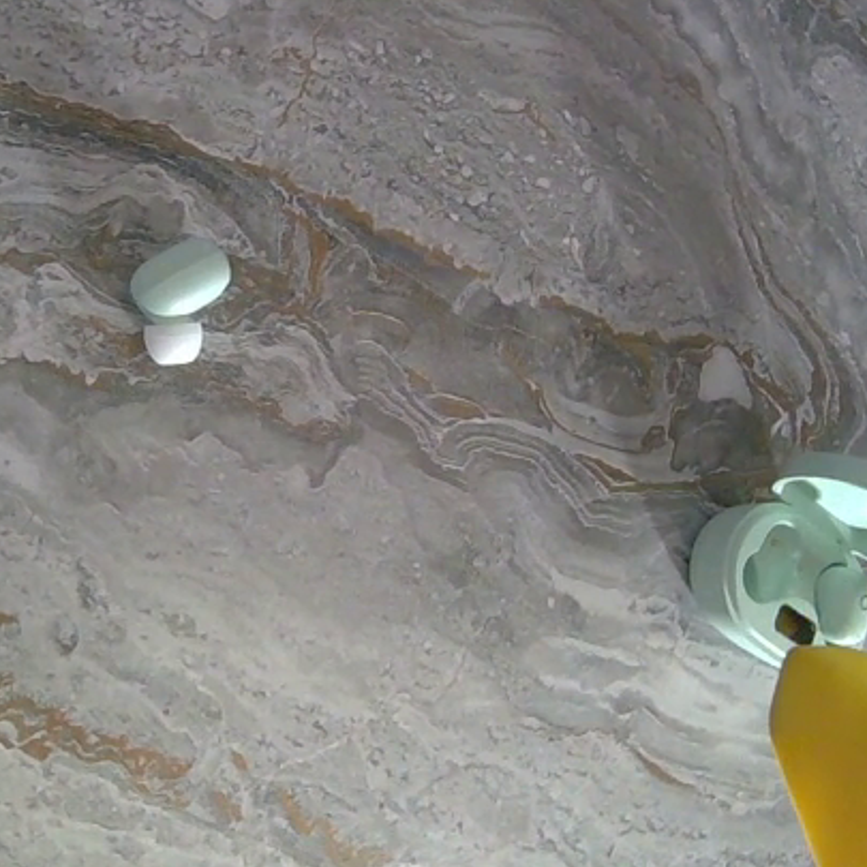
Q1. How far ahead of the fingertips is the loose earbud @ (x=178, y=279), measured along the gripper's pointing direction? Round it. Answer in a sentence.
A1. The loose earbud @ (x=178, y=279) lies ahead of the gripper tips, along the gripper axis, by 10 centimeters.

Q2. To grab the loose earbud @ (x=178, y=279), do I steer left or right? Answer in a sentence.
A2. For alignment with the loose earbud @ (x=178, y=279), the direction of travel is left.

